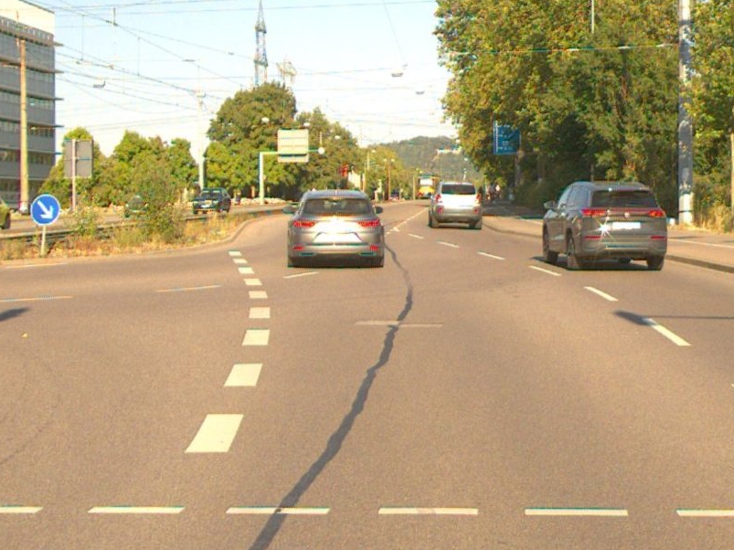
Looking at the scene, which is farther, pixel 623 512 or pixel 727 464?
pixel 727 464

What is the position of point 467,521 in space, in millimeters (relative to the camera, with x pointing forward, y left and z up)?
(6951, -473, -1094)

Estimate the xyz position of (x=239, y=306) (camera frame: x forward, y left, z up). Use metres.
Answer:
(19.48, 1.65, -0.38)

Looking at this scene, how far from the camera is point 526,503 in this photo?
7354 millimetres

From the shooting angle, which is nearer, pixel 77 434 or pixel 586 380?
pixel 77 434

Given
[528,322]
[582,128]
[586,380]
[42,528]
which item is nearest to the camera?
[42,528]

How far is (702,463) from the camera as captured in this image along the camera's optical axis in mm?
8275

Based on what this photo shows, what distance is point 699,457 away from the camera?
848 centimetres

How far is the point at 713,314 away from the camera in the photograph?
699 inches

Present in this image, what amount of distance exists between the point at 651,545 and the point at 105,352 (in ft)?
29.3

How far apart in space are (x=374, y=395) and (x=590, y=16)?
53.5 m

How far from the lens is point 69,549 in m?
6.56

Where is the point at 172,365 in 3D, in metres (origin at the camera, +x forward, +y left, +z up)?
(13.31, 1.70, -0.76)

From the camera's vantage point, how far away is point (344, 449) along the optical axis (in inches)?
353

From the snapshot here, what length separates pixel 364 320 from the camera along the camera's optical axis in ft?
57.4

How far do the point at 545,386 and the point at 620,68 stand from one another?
1853 inches

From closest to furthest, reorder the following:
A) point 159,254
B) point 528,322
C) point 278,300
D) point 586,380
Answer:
point 586,380 → point 528,322 → point 278,300 → point 159,254

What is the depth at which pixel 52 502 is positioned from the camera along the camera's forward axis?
7.61 meters

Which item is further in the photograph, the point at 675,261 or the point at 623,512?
the point at 675,261

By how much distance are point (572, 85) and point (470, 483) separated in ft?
175

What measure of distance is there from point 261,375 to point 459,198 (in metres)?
40.9

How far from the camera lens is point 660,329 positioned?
1607 cm

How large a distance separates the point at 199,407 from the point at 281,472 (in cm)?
268
